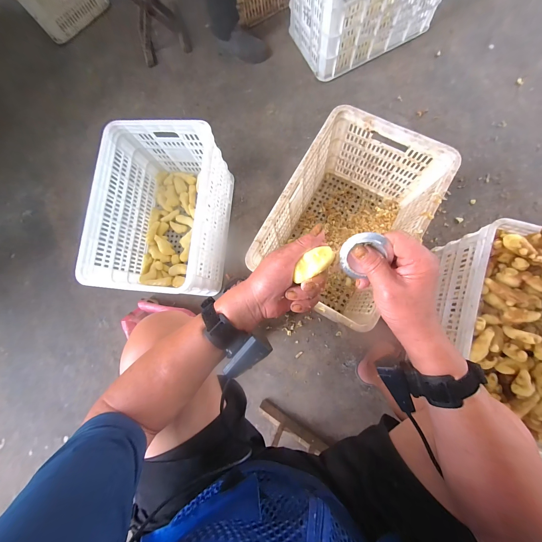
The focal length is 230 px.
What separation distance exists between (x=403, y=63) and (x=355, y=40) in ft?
0.79

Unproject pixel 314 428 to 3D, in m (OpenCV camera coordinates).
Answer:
(0.145, 0.527, 0.782)

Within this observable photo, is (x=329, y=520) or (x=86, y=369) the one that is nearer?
(x=329, y=520)

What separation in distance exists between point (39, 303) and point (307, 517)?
1105 mm

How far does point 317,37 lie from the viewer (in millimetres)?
829

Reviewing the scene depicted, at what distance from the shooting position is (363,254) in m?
0.28

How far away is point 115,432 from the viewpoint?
0.26 m

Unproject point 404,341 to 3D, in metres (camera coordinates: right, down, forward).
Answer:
(0.156, 0.082, 0.272)

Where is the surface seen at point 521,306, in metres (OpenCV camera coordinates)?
(0.569, 0.080, 0.529)

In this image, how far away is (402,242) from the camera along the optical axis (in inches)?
10.38

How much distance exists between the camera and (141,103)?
40.63 inches

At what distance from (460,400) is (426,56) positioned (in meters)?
1.24

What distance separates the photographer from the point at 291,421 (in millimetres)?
780

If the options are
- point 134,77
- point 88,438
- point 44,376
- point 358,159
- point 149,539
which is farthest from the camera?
point 134,77

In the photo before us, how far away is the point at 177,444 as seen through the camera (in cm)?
36.8

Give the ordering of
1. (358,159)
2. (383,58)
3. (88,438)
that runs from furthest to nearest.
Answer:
1. (383,58)
2. (358,159)
3. (88,438)

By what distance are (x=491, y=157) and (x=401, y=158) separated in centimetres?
48.1

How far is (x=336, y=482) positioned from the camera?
403 mm

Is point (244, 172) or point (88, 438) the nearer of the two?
point (88, 438)

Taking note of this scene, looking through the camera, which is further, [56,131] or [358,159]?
[56,131]

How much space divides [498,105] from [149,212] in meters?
1.35

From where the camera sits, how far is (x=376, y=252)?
0.28 metres

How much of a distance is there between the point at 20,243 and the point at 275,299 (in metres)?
1.16
